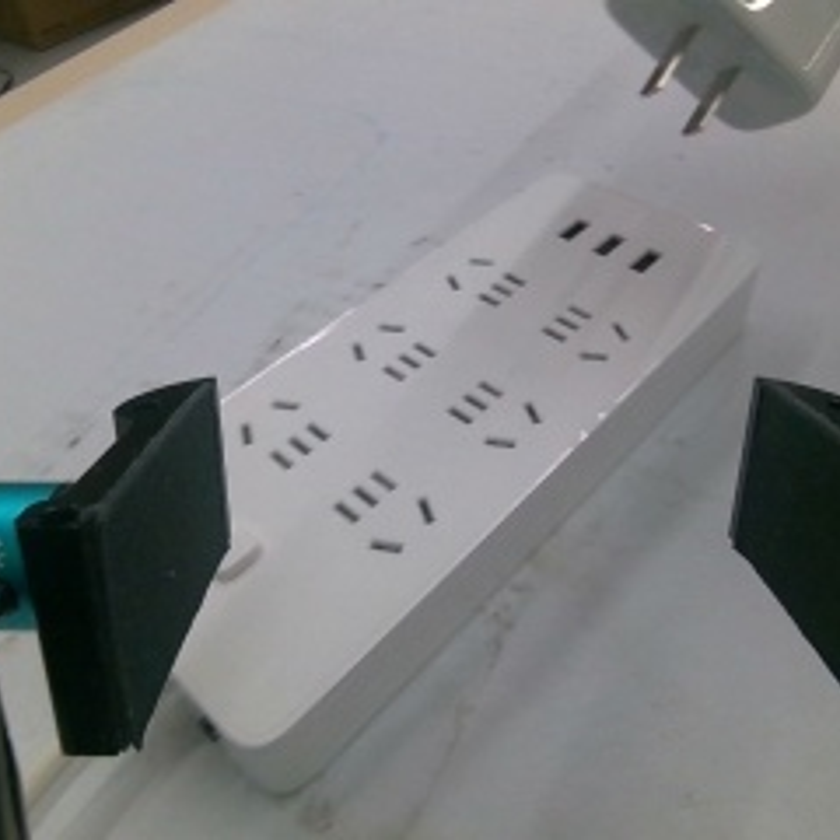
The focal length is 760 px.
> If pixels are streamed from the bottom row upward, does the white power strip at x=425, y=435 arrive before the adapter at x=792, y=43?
yes
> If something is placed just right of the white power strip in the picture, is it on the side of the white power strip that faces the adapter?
yes
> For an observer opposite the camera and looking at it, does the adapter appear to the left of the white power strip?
yes
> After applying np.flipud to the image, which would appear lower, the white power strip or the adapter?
the adapter
